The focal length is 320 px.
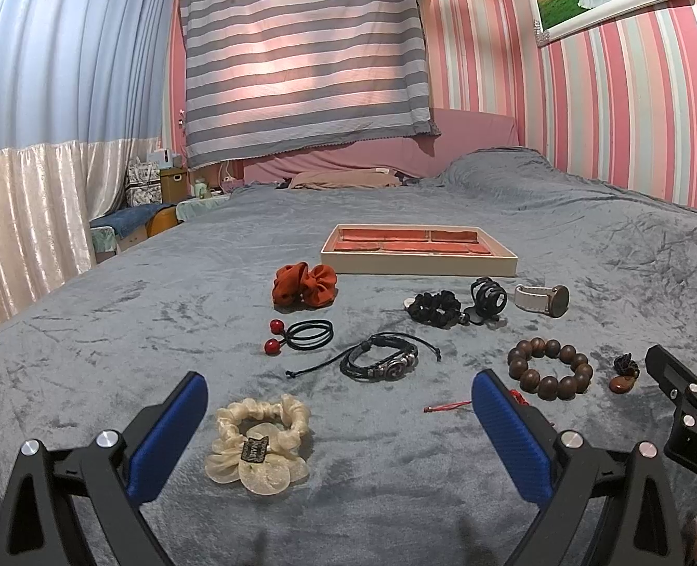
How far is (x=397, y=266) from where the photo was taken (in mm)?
503

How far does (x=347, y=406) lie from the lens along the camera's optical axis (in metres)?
0.238

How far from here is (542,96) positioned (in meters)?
1.557

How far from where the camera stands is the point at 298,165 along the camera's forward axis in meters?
2.038

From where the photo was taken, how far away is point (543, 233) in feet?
2.375

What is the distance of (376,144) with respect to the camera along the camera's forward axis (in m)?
1.999

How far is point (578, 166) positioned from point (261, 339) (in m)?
1.868

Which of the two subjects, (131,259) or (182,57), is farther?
(182,57)

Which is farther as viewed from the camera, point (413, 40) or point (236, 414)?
point (413, 40)

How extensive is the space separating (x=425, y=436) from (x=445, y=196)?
1.413 metres

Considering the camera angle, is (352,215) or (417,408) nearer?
(417,408)

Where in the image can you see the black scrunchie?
(433,305)

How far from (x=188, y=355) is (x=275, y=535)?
22.3 centimetres

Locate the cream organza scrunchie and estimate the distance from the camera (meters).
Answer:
(259, 443), 0.184 meters

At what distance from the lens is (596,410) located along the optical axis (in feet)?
0.656

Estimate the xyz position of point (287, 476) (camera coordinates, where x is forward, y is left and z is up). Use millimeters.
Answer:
(164, 35, -116)

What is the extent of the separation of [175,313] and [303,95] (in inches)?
77.32

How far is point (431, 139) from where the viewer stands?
1.984 meters

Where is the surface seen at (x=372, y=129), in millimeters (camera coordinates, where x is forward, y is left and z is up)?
(1956, -168, 1016)
